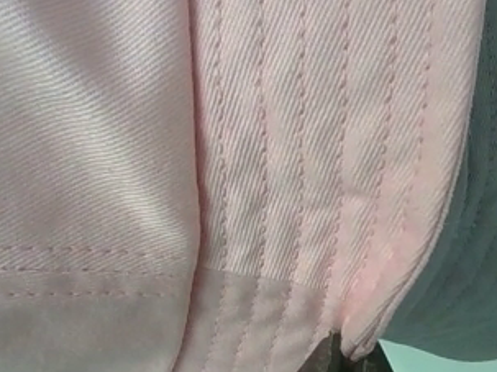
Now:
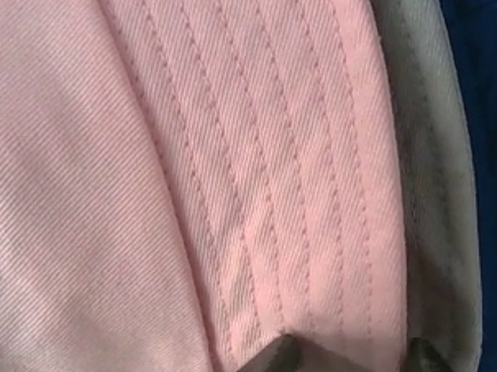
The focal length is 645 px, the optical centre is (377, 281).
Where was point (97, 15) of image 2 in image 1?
out of view
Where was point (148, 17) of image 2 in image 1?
out of view
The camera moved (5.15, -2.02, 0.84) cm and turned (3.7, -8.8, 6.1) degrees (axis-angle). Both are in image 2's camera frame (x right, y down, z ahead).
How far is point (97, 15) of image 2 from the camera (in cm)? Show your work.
In image 1: out of view, so can't triangulate
Estimated depth ~ 11.4 cm
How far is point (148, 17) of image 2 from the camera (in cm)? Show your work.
In image 1: out of view, so can't triangulate
Estimated depth ~ 11.5 cm
